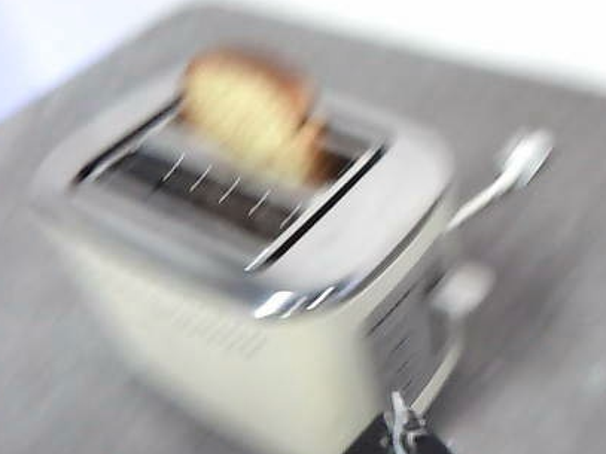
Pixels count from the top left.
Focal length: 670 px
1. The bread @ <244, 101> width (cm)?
6.6 centimeters
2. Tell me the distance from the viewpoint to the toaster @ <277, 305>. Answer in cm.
32.7 centimeters
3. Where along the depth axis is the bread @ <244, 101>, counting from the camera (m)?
0.397 meters
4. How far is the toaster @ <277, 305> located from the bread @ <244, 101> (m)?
0.142 meters
